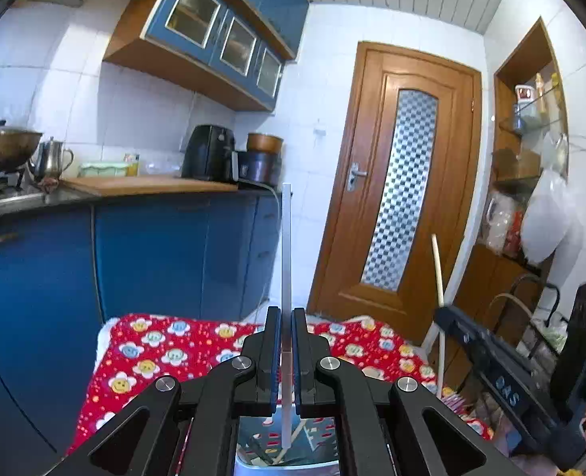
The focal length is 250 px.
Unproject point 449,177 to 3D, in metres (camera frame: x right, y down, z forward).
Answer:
(0.936, -0.372, 1.241)

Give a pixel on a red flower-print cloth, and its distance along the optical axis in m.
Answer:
[154,360], 0.296 m

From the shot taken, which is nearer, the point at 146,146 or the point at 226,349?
the point at 226,349

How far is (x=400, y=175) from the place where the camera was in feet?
4.44

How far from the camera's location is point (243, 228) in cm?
117.0

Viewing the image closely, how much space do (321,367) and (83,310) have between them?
652mm

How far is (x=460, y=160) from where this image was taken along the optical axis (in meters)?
1.20

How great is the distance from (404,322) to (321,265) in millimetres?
691

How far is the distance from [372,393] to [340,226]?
1473 mm

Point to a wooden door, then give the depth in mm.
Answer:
[398, 192], 1375 mm

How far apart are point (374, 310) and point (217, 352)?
1.36 meters

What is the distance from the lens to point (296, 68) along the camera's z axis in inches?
56.07

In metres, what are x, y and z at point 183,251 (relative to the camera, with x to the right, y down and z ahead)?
(-0.376, 0.043, 0.793)

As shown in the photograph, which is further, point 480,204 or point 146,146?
point 480,204

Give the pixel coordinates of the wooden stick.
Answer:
(438, 268)

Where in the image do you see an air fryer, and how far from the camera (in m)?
(210, 152), 1.065 m

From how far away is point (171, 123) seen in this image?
43.47 inches

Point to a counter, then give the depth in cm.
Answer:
(134, 188), 50.8 cm

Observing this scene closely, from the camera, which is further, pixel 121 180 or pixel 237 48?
pixel 237 48

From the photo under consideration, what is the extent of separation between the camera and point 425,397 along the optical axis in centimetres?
5.7

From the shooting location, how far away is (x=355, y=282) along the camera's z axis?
1.54m

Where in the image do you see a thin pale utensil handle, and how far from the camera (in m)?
(286,264), 0.139 m

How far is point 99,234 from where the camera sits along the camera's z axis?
0.46 meters
